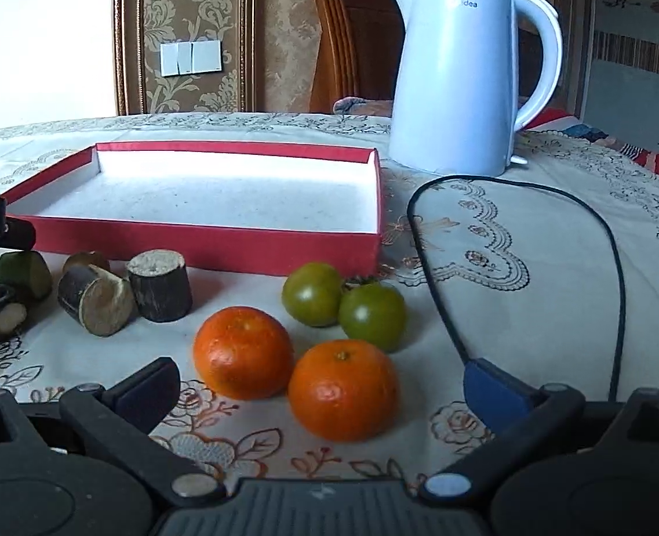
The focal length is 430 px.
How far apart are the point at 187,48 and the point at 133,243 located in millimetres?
973

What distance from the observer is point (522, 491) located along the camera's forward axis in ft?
0.171

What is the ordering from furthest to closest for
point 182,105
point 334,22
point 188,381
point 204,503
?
1. point 334,22
2. point 182,105
3. point 188,381
4. point 204,503

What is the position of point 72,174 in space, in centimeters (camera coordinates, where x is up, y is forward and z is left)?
(9.8, 39.3, 27.2)

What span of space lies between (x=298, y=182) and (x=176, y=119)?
422mm

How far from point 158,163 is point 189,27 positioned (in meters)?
0.791

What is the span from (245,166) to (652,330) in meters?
0.391

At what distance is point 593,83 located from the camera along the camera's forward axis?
2.921 meters

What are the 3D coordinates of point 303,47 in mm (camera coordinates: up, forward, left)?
(721, 1290, 82)

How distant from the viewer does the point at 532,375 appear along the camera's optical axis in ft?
0.651

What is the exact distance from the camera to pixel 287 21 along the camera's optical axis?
1.212 metres

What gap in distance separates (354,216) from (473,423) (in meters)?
0.217

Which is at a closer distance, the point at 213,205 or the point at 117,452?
the point at 117,452

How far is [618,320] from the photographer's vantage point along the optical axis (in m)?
0.238

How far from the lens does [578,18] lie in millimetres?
2456

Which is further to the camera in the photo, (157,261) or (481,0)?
(481,0)

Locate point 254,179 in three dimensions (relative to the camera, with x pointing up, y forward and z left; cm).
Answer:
(8.7, 41.5, 7.4)

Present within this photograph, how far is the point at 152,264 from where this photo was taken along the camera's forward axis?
0.221 m

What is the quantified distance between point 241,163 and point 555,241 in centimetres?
31.0

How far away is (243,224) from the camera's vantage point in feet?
1.087

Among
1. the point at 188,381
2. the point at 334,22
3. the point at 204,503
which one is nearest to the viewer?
the point at 204,503

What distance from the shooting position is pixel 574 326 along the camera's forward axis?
0.234 meters

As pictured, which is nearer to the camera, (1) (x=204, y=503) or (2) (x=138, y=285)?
(1) (x=204, y=503)
